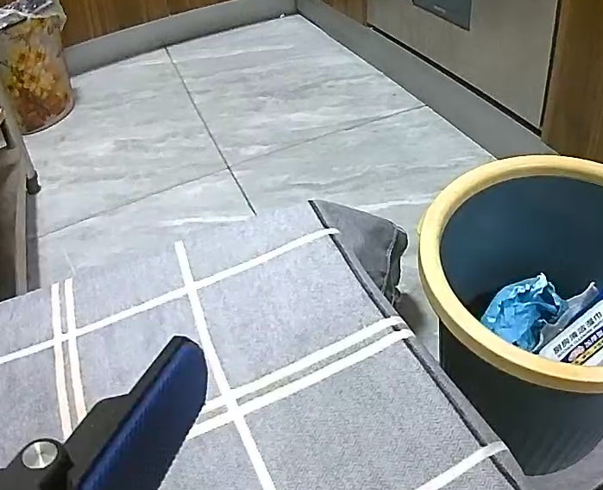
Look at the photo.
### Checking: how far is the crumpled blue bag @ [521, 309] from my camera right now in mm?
Maybe 510 mm.

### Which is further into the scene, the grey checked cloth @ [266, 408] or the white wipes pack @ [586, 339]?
Looks like the white wipes pack.

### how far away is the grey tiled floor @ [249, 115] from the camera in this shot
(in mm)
Estimated at 1162 mm.

